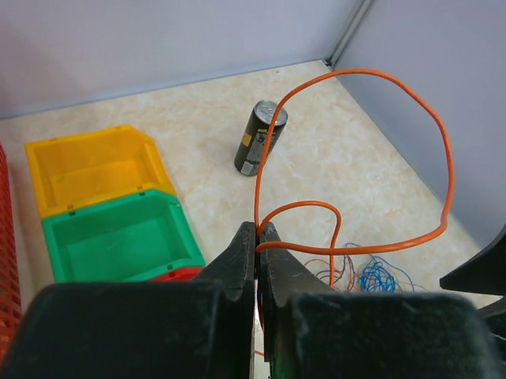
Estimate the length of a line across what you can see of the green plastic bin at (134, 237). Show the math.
True size ≈ 17.8 cm
Opposite edges: (50, 260), (187, 224)
Size in pixels = √((187 − 50)² + (260 − 224)²) = 142 px
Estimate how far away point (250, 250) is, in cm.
10.4
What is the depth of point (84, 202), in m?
0.399
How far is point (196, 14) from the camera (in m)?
0.556
